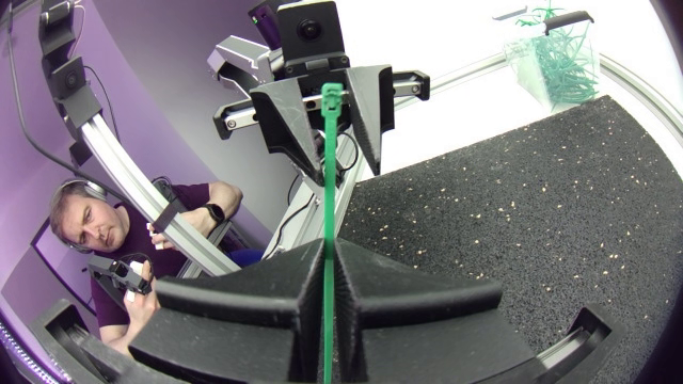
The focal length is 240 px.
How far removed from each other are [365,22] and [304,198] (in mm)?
557

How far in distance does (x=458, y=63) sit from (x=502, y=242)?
0.61 meters

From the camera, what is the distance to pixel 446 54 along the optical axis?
606 millimetres

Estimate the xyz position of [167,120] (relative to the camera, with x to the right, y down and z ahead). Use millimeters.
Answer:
(-915, -334, 1096)

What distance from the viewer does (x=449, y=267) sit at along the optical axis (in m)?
0.25

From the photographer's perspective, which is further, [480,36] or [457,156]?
[480,36]

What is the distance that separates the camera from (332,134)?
0.10 m

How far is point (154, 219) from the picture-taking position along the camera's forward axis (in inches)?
8.57

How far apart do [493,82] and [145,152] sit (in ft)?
4.88

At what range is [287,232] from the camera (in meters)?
0.56

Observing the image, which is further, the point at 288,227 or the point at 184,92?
the point at 184,92

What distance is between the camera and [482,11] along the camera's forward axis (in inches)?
18.49

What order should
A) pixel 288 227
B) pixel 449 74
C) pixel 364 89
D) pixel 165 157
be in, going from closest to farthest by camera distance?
pixel 364 89
pixel 288 227
pixel 449 74
pixel 165 157

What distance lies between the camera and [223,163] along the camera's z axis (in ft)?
4.45

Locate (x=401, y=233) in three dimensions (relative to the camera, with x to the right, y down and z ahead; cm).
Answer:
(10.2, 7.7, 33.8)

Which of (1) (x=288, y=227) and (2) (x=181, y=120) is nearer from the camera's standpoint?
(1) (x=288, y=227)

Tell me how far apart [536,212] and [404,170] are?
0.877 feet

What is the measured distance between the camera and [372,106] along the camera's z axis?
120mm

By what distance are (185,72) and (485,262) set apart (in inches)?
67.57

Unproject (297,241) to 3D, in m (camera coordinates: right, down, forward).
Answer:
(-0.065, 0.116, 0.445)

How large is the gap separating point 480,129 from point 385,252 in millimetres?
306

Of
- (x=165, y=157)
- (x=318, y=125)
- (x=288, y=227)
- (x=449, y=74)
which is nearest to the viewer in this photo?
(x=318, y=125)

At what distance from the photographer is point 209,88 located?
1389 mm
